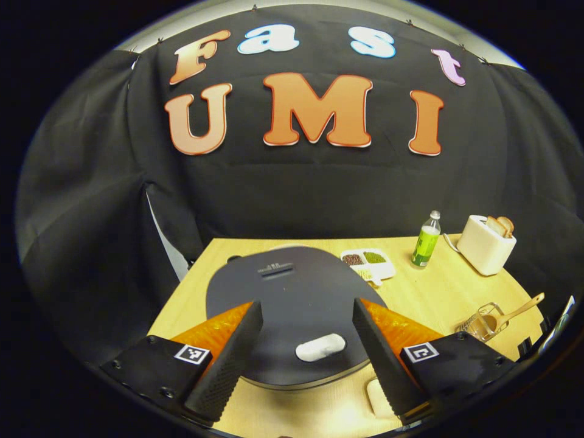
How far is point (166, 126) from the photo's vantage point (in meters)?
0.638

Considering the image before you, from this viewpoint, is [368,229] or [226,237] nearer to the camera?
[368,229]

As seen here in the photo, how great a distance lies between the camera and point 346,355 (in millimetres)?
140

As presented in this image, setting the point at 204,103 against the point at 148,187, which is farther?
the point at 148,187

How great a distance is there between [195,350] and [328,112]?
2.248 ft

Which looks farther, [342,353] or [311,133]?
[311,133]

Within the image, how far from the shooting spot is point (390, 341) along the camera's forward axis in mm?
75

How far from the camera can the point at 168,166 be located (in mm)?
763

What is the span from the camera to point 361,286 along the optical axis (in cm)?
23.5

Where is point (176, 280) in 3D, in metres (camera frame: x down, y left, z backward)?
(0.420, 0.720, -0.989)

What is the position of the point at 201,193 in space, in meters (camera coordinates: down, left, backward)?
(-0.130, 0.400, -0.787)

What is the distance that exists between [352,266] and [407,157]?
48.8 cm

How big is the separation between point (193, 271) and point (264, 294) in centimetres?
46.7

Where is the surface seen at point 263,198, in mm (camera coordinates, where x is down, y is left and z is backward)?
(-89, 112, -737)

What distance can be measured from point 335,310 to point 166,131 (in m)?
0.956

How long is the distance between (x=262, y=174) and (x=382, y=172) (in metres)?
0.440

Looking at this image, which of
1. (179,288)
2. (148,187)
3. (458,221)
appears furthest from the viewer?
(148,187)

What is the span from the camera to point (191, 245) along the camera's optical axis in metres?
0.992

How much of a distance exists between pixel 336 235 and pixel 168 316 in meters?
0.689

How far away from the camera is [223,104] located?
0.554 m

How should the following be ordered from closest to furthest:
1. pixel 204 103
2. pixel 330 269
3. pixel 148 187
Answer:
pixel 330 269 → pixel 204 103 → pixel 148 187

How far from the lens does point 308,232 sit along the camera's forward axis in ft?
2.575

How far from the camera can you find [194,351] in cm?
6.4
